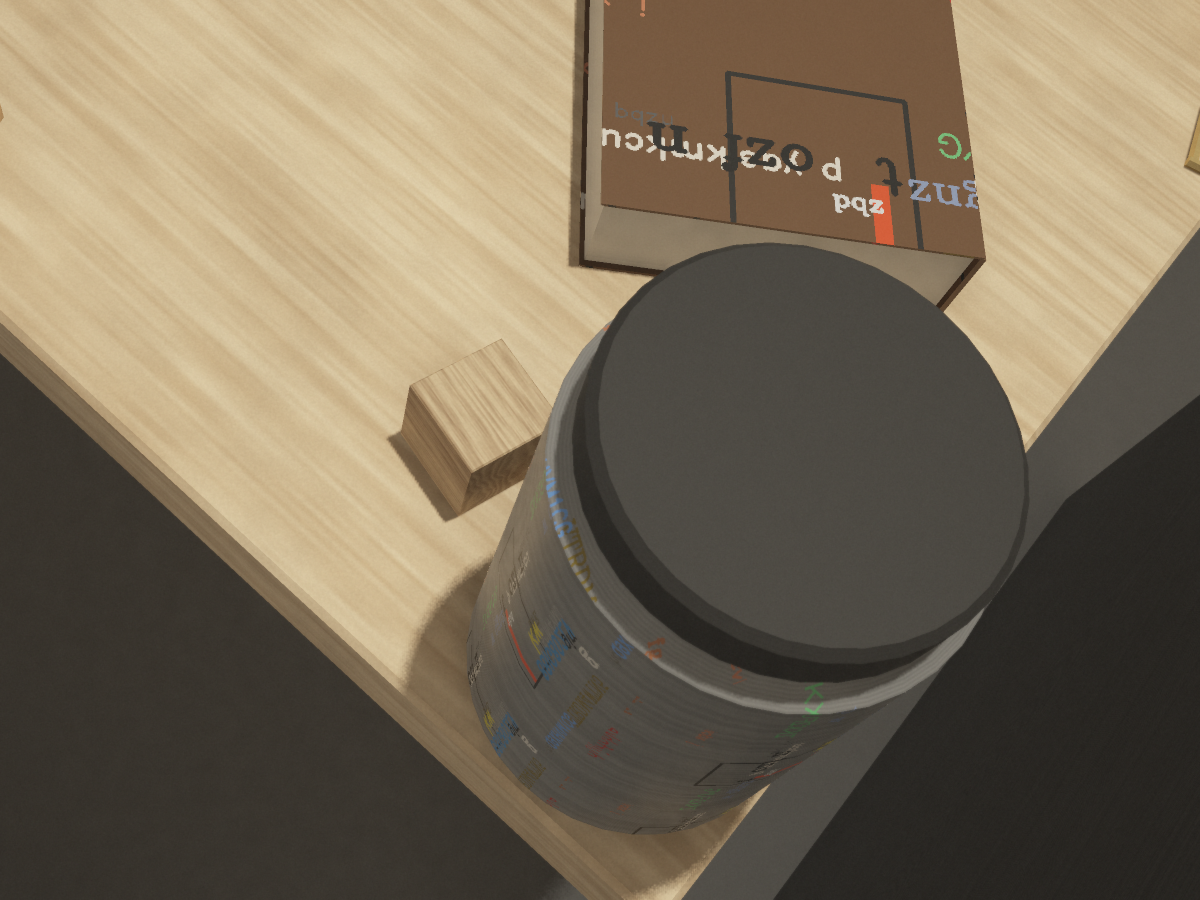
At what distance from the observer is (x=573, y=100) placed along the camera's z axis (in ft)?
1.44

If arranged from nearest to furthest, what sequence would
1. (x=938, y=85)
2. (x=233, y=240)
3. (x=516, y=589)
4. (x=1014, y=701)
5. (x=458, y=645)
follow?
(x=516, y=589)
(x=458, y=645)
(x=233, y=240)
(x=938, y=85)
(x=1014, y=701)

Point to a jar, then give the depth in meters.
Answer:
[741,535], 0.226 meters

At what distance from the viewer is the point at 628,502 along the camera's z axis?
224mm

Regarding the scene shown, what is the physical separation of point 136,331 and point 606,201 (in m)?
0.14

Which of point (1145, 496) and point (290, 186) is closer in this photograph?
point (290, 186)

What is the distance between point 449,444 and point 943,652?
5.81 inches

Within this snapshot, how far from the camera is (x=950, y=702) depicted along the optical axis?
3.970ft

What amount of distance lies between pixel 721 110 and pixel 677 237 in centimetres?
4.2

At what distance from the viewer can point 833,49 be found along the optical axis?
430mm

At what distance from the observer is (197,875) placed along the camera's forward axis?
1.14m

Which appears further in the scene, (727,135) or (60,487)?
(60,487)

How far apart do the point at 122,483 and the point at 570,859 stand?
1034 mm

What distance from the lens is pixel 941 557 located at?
232 mm

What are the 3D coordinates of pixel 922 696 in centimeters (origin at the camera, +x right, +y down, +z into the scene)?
(32.1, 24.5, 135.2)

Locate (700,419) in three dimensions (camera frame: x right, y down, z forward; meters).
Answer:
(0.017, -0.005, 0.234)

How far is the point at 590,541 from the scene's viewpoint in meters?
0.24

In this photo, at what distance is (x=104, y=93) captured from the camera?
40.3 cm
